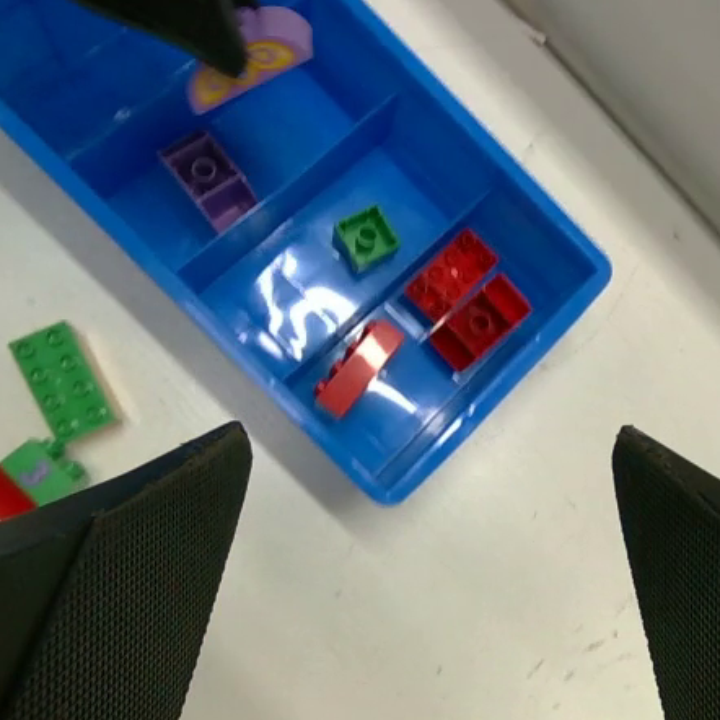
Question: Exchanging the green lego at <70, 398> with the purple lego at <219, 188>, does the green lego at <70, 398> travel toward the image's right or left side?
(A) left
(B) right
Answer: (B)

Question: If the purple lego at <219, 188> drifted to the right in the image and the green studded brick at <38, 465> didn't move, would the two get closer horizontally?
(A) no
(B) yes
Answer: (A)

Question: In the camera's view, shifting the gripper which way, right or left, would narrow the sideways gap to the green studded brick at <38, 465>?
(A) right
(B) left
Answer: (B)

